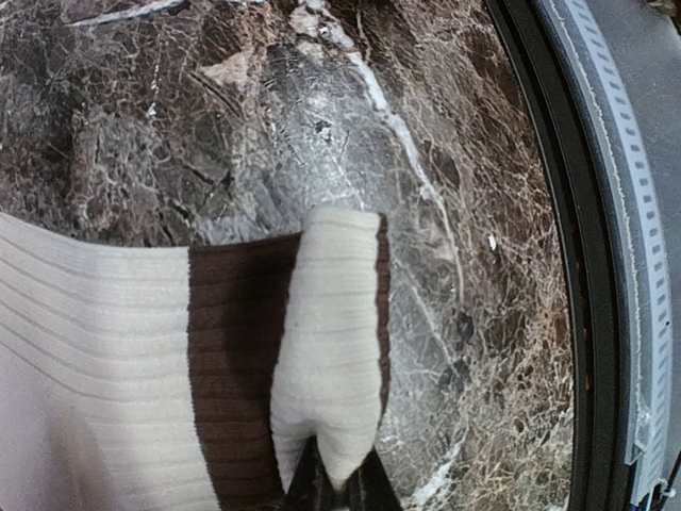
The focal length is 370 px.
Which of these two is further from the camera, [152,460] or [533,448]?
[533,448]

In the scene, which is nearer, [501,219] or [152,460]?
[152,460]

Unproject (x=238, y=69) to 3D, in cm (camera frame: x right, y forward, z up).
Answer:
(-2.9, 10.2, 5.8)

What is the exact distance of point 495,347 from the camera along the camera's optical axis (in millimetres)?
122

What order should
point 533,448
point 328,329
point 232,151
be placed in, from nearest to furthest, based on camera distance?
point 328,329, point 232,151, point 533,448

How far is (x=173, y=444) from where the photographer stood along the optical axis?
81 millimetres

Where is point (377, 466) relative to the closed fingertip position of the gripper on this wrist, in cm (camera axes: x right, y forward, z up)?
(0.8, -1.9, 0.7)

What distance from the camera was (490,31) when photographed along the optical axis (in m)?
0.14

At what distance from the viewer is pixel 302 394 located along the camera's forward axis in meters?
0.07

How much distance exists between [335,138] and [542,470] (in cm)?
16.4

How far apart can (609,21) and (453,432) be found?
1.040 feet

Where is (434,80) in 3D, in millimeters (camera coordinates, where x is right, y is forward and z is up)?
(39, 124, 67)

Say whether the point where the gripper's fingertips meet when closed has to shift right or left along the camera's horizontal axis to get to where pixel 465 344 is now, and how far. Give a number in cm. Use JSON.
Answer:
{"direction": "right", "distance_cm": 4.3}

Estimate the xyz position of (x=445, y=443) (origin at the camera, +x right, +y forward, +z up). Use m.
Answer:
(0.040, 0.112, -0.065)

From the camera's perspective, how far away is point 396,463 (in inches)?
4.17

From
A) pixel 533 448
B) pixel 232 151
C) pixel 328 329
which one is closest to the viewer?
pixel 328 329

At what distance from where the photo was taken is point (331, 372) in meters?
0.07

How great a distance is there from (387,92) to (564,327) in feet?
0.40

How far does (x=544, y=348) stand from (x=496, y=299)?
36 millimetres

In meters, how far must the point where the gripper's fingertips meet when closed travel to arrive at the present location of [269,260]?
0.06

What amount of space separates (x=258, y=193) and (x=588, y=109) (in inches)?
7.25

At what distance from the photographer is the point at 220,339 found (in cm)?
8.7

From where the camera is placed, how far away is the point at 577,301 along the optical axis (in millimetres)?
139

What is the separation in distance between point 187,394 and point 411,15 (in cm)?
15.7

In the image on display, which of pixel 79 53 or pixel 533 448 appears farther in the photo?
pixel 533 448

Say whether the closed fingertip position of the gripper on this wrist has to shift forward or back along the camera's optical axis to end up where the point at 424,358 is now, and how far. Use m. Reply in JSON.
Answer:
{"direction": "forward", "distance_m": 0.020}

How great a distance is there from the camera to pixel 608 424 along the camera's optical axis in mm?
144
